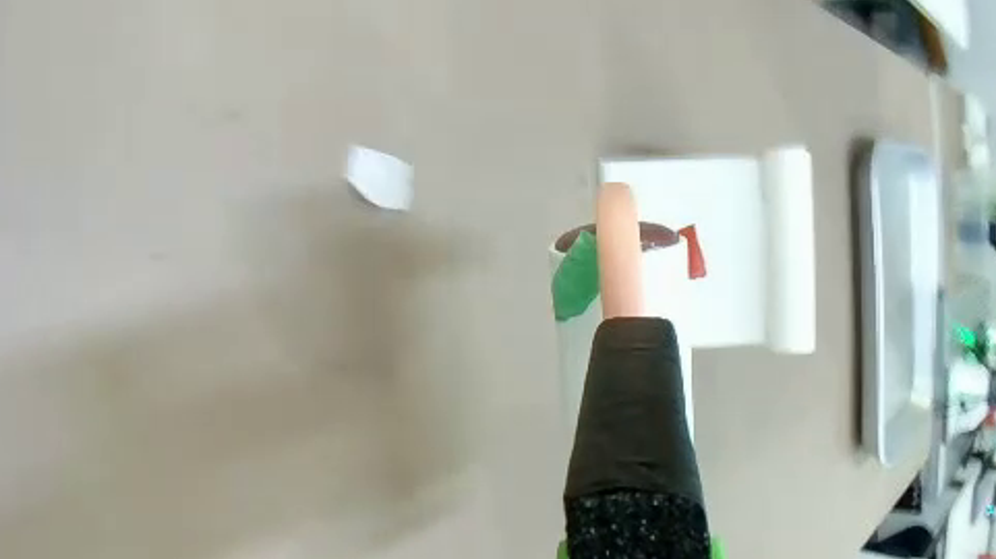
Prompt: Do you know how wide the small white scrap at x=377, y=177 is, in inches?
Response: Probably around 0.8 inches.

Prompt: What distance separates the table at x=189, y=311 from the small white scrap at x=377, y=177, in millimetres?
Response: Roughly 94 millimetres.

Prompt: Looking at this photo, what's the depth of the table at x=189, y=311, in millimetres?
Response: Roughly 227 millimetres.

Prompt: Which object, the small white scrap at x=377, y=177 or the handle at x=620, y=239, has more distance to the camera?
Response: The small white scrap is more distant.

